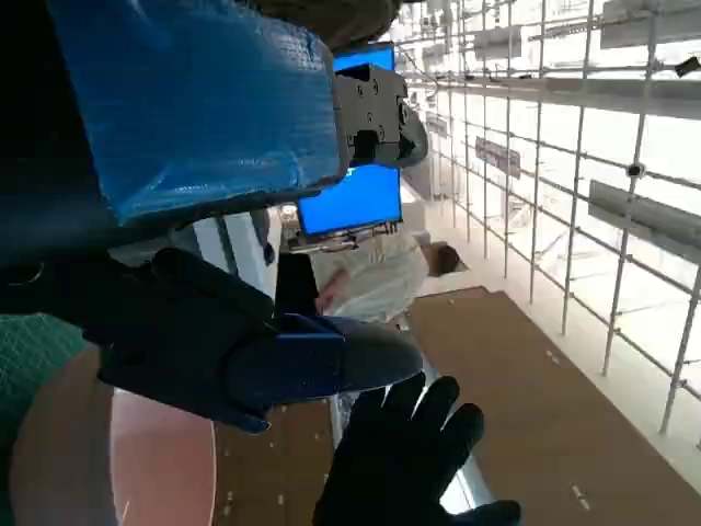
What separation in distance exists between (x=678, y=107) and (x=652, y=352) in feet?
4.694

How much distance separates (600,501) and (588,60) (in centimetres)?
243.3

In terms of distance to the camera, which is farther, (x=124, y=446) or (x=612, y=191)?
(x=612, y=191)

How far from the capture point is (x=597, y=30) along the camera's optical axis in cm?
252.2

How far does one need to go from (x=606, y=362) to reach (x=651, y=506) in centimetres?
121.4

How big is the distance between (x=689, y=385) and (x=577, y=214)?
1.295 meters

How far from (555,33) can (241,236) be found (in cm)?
283.6

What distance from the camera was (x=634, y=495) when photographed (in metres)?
1.812

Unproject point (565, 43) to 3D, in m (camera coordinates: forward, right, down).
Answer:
(2.794, 1.423, -1.461)

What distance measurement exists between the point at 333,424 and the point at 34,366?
7.596 ft

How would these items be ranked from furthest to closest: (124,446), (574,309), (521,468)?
1. (574,309)
2. (521,468)
3. (124,446)

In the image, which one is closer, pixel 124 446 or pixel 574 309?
pixel 124 446

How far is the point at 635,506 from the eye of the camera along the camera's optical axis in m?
1.775

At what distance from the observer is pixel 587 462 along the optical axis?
197.1 cm

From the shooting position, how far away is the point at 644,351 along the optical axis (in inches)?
102.35

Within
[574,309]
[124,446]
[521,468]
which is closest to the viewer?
[124,446]

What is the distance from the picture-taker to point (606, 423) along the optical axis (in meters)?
2.151

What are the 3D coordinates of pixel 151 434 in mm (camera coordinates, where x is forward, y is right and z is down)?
(325, -150, 128)

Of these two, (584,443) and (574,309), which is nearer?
(584,443)

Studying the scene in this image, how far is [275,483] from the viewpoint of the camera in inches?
85.06

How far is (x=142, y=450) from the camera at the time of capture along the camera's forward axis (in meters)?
0.317

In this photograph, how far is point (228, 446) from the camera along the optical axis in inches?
94.35

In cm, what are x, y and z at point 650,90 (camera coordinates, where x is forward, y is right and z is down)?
(216.2, 153.0, -89.1)
